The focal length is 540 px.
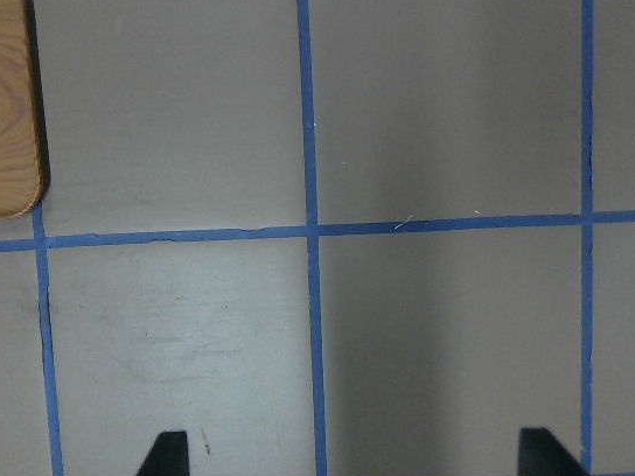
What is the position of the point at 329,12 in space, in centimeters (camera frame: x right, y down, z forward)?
(1.0, -19.3, 46.5)

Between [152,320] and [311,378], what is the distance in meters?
0.152

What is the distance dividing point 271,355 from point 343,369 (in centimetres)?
6.6

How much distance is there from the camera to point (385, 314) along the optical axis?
1.583 ft

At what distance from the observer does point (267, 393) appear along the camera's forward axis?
0.486 m

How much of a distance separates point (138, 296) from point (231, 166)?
0.144 meters

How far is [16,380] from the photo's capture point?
484 mm

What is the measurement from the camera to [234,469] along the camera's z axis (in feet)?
1.609

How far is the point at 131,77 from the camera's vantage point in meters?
0.467

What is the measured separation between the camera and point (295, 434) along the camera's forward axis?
1.604ft

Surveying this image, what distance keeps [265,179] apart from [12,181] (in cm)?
22.2

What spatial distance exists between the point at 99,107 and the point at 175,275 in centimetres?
16.0

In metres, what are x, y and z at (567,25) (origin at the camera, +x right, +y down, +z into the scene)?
(0.214, -0.183, 0.467)

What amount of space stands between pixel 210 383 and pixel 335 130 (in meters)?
0.252

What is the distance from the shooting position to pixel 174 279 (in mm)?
479

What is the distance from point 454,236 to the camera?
478 mm

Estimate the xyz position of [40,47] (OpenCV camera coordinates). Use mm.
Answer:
(-240, -165, 465)

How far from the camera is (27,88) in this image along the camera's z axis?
0.464m
